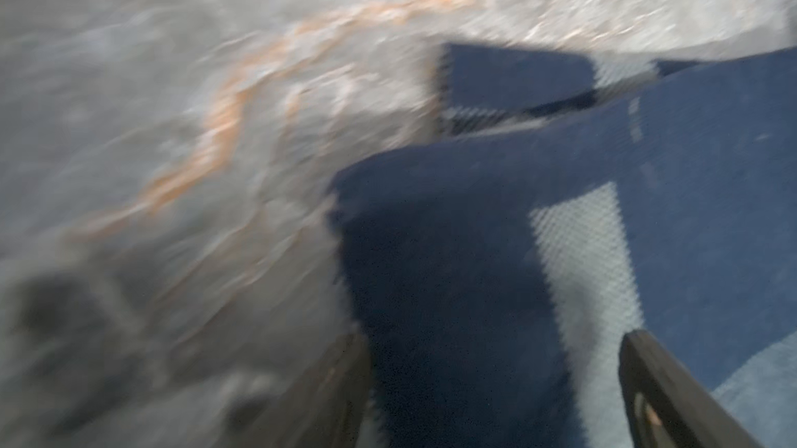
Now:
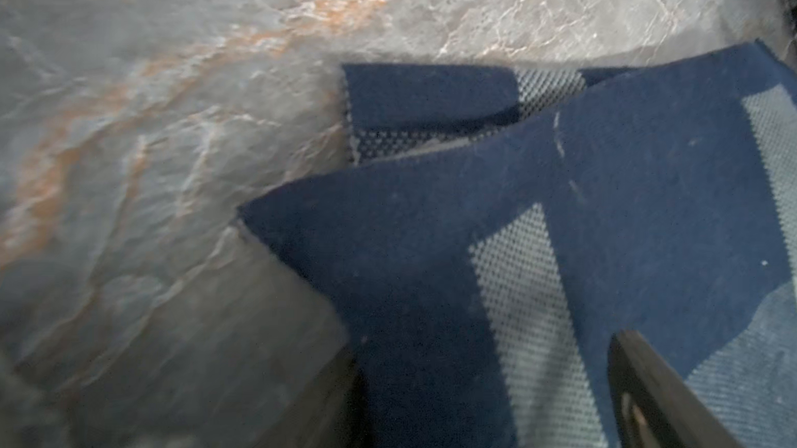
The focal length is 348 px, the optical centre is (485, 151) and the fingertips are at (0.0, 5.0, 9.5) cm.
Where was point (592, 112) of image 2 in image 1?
[666, 101]
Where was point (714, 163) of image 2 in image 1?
[782, 159]
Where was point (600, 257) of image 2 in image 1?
[666, 239]
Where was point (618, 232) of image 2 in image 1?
[684, 218]
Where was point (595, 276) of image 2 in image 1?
[661, 256]
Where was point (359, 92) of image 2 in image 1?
[459, 69]
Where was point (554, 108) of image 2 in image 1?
[629, 95]
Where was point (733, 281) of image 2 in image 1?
[795, 277]
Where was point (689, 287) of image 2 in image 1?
[750, 278]
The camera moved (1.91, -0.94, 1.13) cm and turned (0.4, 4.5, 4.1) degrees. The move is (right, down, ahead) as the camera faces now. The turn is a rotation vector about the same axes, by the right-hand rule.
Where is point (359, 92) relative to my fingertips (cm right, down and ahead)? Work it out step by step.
In image 1: (459, 69)
Lens distortion: small
Without the rotation = (459, 69) rotated by (-0.4, -4.5, -4.1) degrees = (426, 74)
Parallax in x = 426 - 359 = 67 px
Pixels from centre = 426 - 485 = -59 px
Depth = (focal length * move right - pixels from centre * move ahead) / parallax = (348 * 1.91 - (-59) * 1.13) / 67 = (664.68 - (-66.67)) / 67 = 731.35 / 67 = 10.9 cm
Right of the camera ~ -4.0 cm
Down from the camera ~ -1.7 cm
From the fingertips = (right, down, depth) - fingertips = (-4.0, -1.7, 10.9) - (0.0, 5.0, 9.5) = (-4.0, -6.7, 1.4) cm
Between the fingers? no
